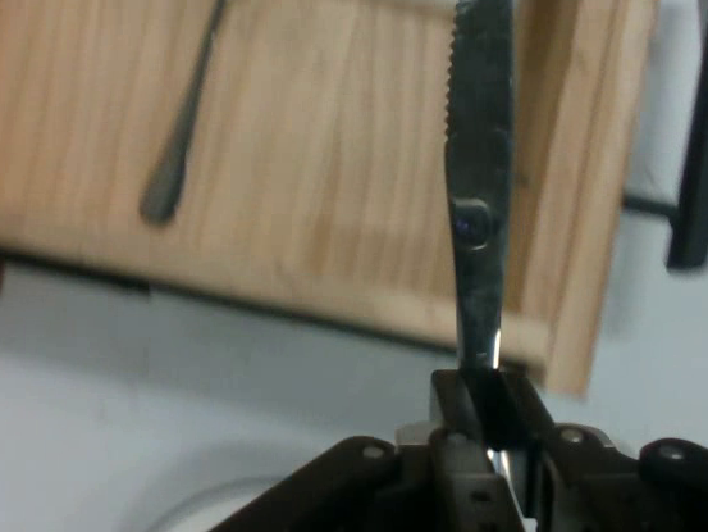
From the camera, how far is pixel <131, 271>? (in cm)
32.1 cm

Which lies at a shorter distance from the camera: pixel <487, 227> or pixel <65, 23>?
pixel <487, 227>

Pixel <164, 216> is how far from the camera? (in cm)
42.8 cm

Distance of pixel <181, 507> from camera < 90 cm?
yes

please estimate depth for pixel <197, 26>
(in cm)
43.9 cm

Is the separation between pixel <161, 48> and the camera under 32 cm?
no

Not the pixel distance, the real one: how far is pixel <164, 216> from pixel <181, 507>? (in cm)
15.6 cm

